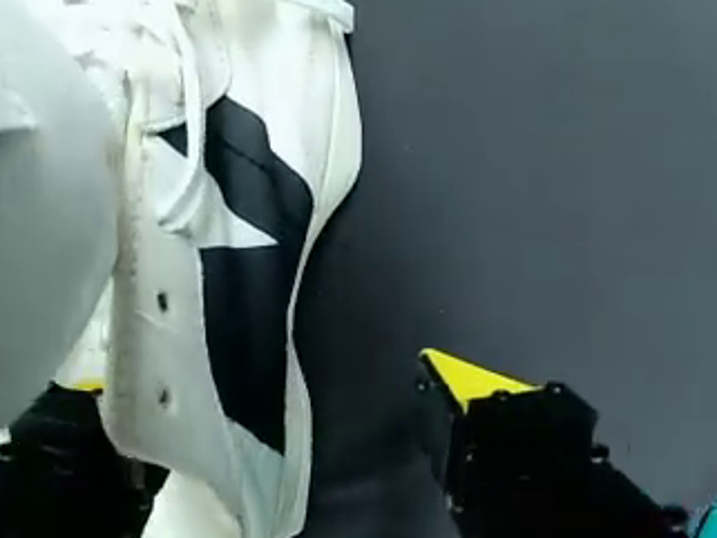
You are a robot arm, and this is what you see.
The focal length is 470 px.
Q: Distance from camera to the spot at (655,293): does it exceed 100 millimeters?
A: yes
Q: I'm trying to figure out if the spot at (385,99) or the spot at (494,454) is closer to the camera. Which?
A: the spot at (494,454)
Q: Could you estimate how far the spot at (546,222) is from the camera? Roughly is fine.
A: 169 millimeters
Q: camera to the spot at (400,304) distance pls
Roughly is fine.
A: 173 millimeters
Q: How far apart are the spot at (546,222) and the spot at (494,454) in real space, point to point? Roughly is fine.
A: 112 millimeters
